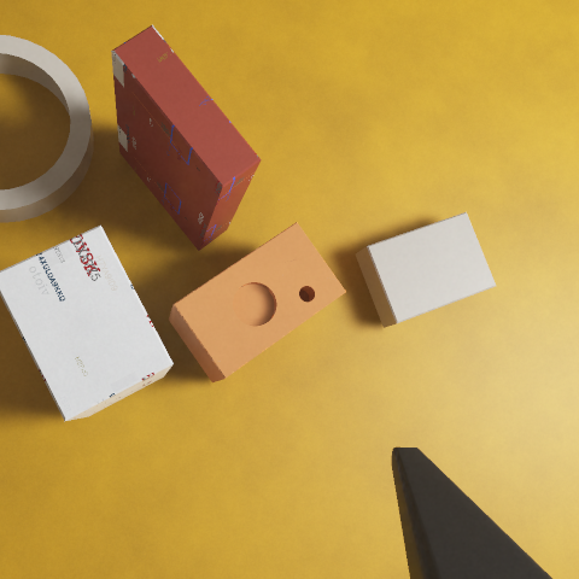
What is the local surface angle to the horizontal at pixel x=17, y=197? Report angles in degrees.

0 deg

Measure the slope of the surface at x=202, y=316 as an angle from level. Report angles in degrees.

0 deg

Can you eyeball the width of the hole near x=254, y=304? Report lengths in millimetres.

21 millimetres

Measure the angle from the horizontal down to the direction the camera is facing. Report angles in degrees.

75 deg

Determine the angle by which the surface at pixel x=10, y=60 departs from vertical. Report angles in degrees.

1 deg

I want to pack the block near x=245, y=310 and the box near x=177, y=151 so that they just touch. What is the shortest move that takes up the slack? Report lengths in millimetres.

23 millimetres

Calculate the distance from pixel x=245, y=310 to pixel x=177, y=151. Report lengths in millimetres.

85 millimetres

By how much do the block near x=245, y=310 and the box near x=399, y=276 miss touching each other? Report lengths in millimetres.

34 millimetres

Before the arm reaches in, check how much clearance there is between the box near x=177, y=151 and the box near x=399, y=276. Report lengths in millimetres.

77 millimetres

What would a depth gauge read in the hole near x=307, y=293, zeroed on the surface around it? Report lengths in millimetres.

12 millimetres

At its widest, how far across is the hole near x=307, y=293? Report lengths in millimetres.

8 millimetres

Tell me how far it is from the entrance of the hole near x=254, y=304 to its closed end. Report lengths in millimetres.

5 millimetres

